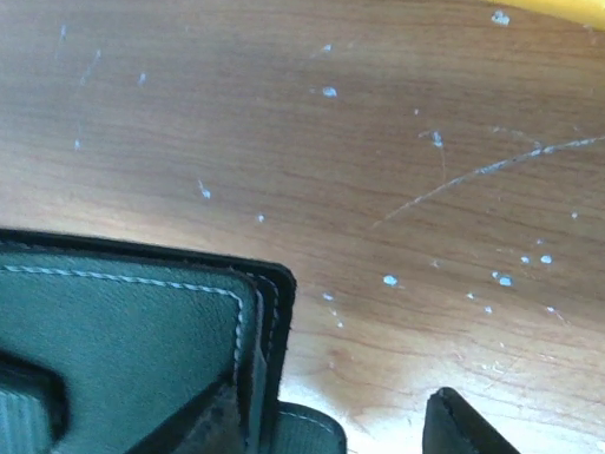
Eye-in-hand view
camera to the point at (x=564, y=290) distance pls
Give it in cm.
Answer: 14.8
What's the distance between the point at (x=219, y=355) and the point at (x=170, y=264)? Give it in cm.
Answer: 2.0
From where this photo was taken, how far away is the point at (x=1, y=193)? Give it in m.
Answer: 0.284
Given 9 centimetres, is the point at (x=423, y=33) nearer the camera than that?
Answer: no
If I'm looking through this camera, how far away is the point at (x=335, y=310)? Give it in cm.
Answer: 18.5
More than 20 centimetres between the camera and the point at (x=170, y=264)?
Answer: no
